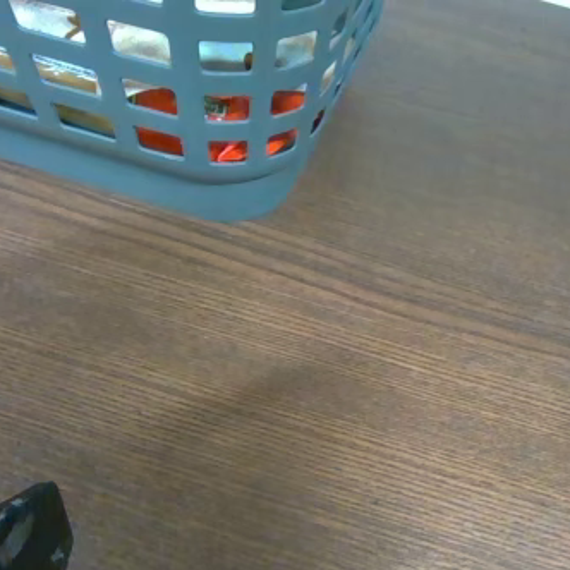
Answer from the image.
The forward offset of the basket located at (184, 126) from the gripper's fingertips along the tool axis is 0.16 m.
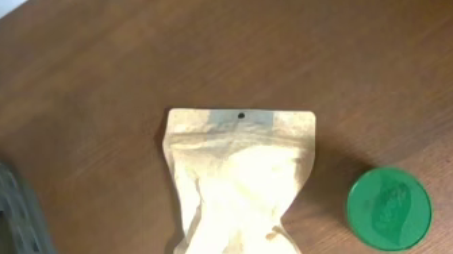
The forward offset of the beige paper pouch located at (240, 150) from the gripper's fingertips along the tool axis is 0.29 m.
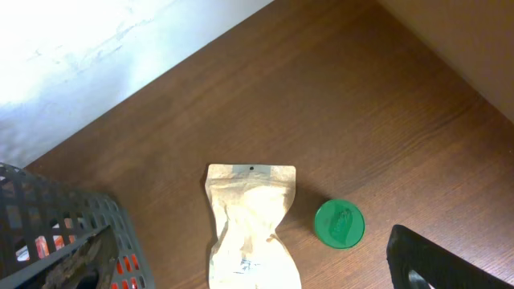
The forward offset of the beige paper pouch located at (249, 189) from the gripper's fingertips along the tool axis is 0.29 m.
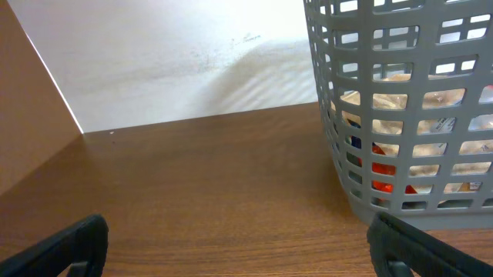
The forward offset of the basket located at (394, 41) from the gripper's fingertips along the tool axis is 0.33 m.
